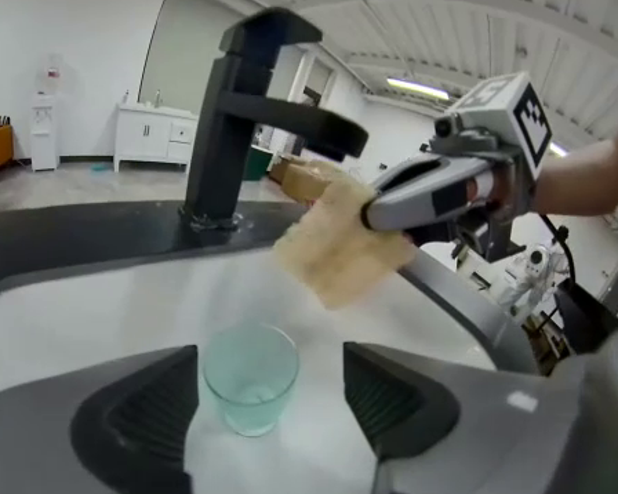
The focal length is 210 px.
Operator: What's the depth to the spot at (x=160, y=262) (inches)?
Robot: 5.5 inches
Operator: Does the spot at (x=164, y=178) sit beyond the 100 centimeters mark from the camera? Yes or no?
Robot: yes
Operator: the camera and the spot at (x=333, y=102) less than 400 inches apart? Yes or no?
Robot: yes
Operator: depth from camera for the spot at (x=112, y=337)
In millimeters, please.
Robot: 83 millimeters
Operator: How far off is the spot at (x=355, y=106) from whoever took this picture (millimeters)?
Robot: 4568 millimeters
